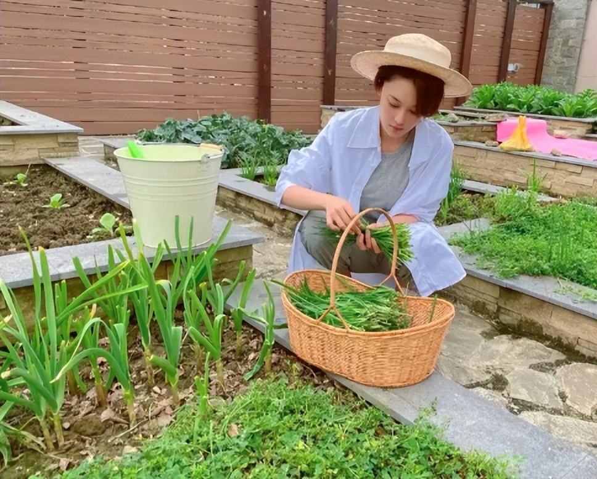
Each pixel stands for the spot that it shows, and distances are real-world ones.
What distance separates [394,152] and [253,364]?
3.46 feet

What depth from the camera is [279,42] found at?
7.36 metres

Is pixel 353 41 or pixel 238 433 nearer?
pixel 238 433

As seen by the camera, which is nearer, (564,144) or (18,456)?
(18,456)

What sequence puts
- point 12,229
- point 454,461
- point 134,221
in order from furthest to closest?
point 12,229 → point 134,221 → point 454,461

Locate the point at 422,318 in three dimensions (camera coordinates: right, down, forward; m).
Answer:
(0.46, 0.29, 1.86)

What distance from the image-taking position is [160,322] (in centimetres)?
153

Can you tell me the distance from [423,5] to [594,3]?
3.80 meters

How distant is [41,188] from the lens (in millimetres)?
3523

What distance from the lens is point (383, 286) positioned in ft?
6.24

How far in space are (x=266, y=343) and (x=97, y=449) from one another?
0.58 m

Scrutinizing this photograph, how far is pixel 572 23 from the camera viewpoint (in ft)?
33.6

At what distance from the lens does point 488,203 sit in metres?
3.55

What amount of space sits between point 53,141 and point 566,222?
3851 mm

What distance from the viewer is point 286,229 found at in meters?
3.52

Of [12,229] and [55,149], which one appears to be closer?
[12,229]

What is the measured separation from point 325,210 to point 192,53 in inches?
223

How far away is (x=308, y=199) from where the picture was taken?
6.28ft

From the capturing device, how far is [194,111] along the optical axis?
705 centimetres

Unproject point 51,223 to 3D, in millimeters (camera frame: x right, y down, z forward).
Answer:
(-1341, -89, 2732)

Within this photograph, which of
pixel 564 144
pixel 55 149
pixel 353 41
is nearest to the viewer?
pixel 55 149

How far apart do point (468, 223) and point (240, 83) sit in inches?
195

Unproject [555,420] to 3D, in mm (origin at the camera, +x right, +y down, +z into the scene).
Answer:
(901, 633, 1767)
